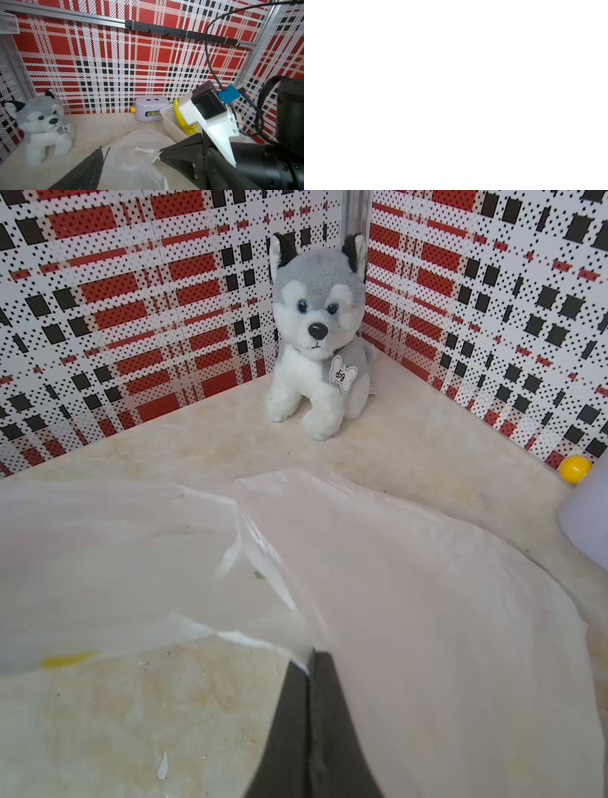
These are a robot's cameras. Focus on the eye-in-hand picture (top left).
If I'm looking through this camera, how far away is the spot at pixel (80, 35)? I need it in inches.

Roughly 18.1 inches.

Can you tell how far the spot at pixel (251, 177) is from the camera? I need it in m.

Roughly 0.120 metres.

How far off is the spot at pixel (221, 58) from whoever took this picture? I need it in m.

Roughly 0.664 metres.

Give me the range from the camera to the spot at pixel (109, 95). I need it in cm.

Roughly 63.5 centimetres.

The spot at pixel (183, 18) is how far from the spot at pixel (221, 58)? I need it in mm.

Roughly 344 millimetres.

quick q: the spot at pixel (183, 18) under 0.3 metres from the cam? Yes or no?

No.

